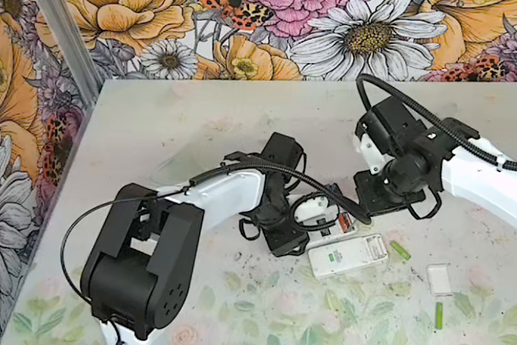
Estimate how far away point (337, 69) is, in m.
1.243
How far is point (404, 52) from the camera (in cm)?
120.2
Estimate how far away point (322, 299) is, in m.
0.922
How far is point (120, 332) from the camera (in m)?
0.554
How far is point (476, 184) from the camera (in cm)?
59.9
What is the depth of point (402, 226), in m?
1.015
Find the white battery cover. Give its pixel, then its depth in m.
(439, 281), 0.942 m
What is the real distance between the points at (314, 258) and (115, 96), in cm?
63.3
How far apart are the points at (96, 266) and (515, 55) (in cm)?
99.5
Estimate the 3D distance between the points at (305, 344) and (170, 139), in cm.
52.7
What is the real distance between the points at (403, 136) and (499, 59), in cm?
62.3
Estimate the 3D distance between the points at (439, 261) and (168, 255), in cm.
57.6
